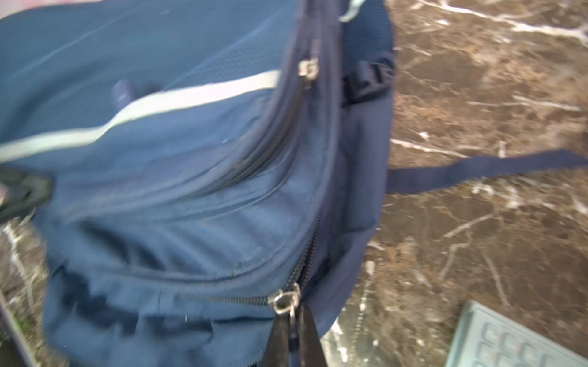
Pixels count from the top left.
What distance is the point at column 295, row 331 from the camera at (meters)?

0.073 m.

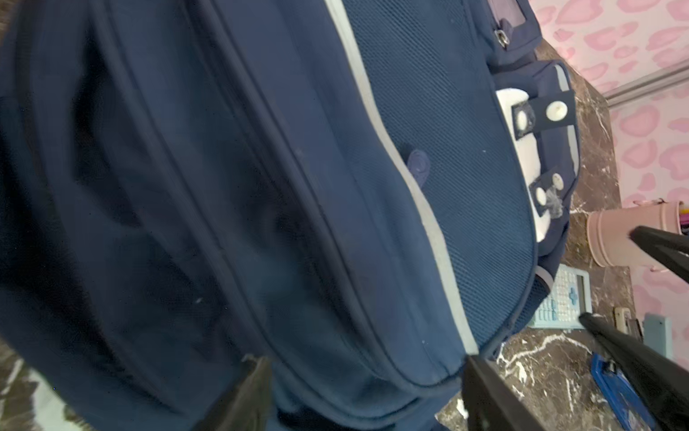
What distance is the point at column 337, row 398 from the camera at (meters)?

0.127 m.

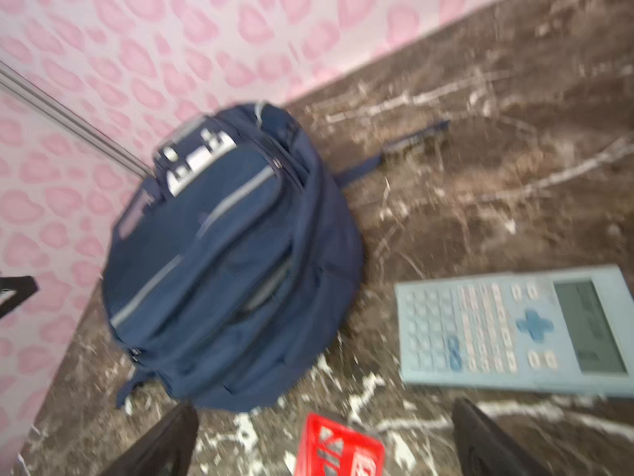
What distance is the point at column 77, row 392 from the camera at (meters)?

0.489 m.

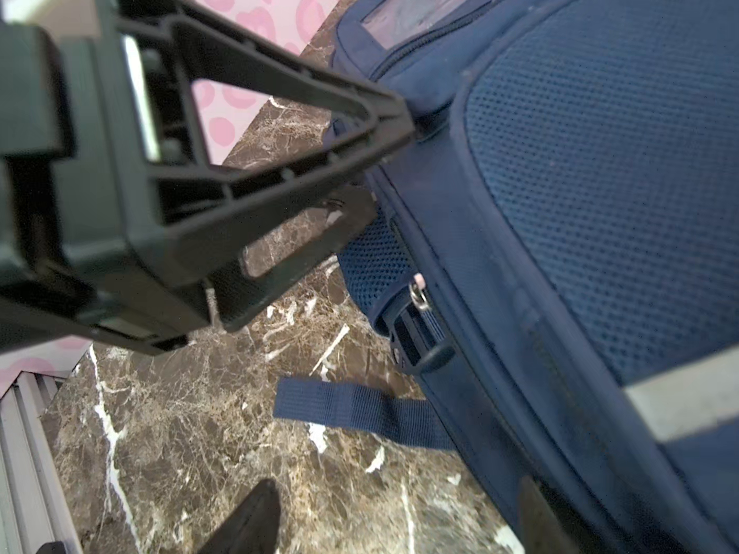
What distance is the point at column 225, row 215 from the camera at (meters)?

0.073 m.

